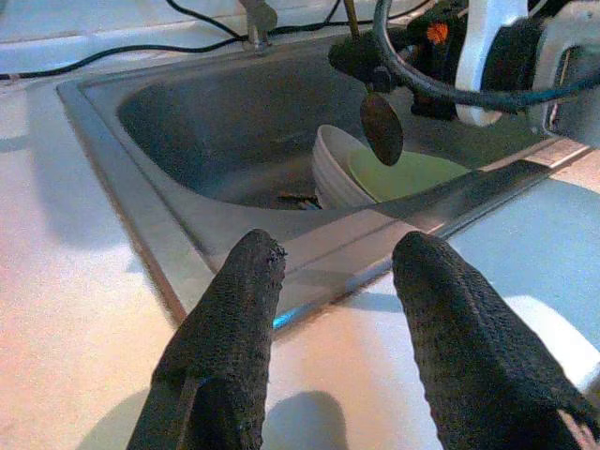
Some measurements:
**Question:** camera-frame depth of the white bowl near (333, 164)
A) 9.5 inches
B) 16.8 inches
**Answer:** B

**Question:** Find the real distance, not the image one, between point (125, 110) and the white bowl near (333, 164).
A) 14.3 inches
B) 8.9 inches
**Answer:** B

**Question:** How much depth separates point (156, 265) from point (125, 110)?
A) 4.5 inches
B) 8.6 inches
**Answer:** B

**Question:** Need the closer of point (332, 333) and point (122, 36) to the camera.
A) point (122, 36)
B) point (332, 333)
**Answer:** B

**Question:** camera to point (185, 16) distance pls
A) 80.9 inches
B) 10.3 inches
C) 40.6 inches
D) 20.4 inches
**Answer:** D

